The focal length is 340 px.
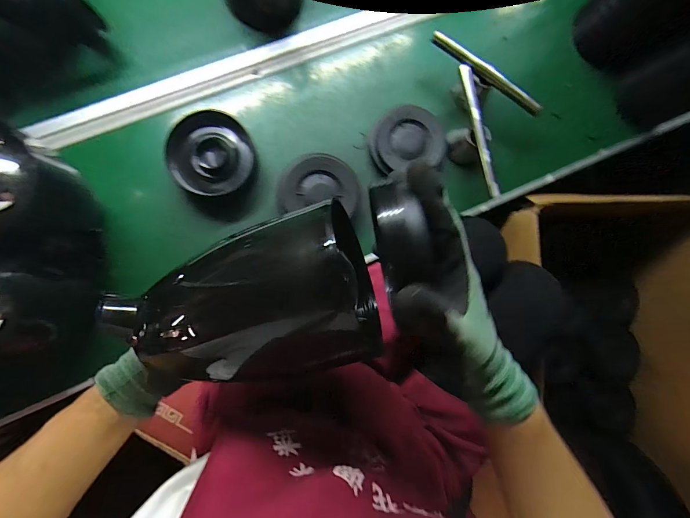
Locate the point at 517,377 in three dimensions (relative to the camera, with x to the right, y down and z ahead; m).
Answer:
(0.132, 0.091, 0.263)

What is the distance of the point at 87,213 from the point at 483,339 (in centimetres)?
48.1

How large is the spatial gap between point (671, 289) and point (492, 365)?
77.4 centimetres

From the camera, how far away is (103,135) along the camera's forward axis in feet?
1.618

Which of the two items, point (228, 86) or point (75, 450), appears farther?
point (228, 86)

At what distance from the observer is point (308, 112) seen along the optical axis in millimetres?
553

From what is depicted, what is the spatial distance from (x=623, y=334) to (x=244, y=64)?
93.7 cm

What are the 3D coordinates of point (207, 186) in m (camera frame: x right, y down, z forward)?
(-0.201, -0.106, 0.503)

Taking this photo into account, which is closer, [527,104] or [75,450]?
[75,450]

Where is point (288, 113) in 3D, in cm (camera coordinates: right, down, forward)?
(-9.0, -23.0, 54.5)

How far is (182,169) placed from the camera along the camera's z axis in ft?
1.610

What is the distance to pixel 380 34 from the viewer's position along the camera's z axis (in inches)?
22.00

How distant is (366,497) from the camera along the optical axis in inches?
10.47

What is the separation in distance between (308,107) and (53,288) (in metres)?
0.430

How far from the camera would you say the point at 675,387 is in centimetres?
74.3

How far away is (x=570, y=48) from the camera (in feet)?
1.942

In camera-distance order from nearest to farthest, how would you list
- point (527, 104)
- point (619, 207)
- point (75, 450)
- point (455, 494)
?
1. point (75, 450)
2. point (455, 494)
3. point (527, 104)
4. point (619, 207)

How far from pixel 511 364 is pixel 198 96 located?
1.813 ft

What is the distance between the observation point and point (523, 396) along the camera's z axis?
0.851ft

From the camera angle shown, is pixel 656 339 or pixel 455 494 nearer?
pixel 455 494

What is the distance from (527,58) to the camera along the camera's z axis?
60.7 centimetres

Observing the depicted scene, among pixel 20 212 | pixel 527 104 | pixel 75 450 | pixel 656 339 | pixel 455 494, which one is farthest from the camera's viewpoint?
pixel 656 339

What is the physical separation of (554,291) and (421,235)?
1.316 feet
